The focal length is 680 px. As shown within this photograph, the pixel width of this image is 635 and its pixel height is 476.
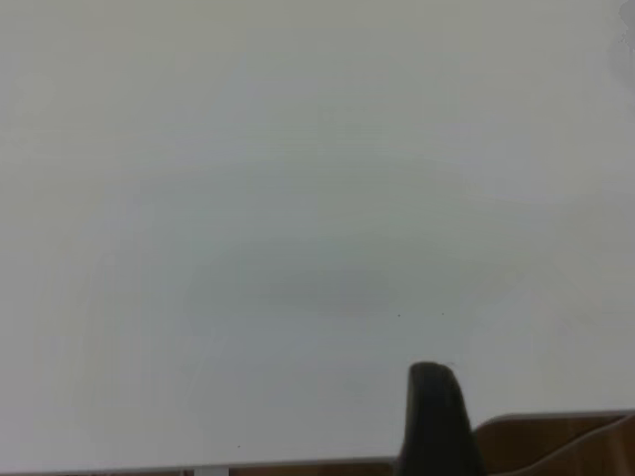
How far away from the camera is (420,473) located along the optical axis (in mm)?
88

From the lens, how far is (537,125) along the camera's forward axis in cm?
52.4

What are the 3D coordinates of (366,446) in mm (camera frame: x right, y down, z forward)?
(31, 131, 423)

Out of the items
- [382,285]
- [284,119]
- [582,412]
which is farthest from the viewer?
[284,119]

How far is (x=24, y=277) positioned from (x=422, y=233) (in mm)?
282

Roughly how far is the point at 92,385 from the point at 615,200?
38.5 cm

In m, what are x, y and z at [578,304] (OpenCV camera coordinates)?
(0.176, 0.045, 0.459)

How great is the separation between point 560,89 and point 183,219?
30.8cm

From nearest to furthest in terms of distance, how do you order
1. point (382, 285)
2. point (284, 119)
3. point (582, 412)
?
point (582, 412), point (382, 285), point (284, 119)

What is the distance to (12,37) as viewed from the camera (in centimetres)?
58.1

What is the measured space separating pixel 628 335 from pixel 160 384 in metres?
0.309

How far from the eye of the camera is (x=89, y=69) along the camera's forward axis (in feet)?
1.847

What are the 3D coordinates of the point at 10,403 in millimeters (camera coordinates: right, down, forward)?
(-198, 107, 443)

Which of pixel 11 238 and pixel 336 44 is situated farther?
pixel 336 44

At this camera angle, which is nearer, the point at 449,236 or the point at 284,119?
the point at 449,236

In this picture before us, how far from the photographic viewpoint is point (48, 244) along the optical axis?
49.4 centimetres

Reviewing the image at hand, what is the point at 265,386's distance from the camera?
1.450ft

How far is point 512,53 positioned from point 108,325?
1.233 feet

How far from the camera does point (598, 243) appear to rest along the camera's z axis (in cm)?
47.9

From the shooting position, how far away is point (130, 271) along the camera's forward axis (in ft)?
1.582

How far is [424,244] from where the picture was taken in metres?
0.483

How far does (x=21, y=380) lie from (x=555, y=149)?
0.411 metres

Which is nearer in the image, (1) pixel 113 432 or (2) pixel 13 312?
(1) pixel 113 432
